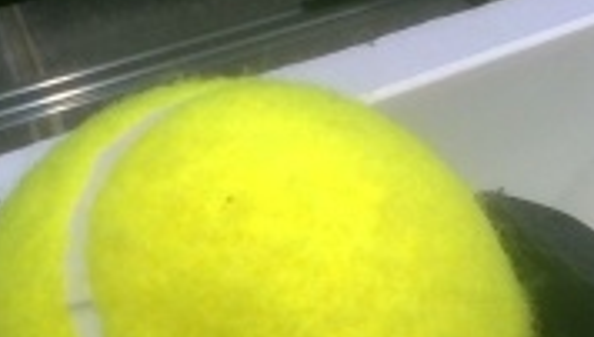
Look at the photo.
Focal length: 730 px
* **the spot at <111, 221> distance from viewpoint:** 7 centimetres
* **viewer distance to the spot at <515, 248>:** 9 centimetres
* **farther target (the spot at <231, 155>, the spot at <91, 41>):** the spot at <91, 41>
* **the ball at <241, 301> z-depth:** 7 centimetres
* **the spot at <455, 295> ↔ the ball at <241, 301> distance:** 2 centimetres
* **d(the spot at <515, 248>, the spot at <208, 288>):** 4 centimetres
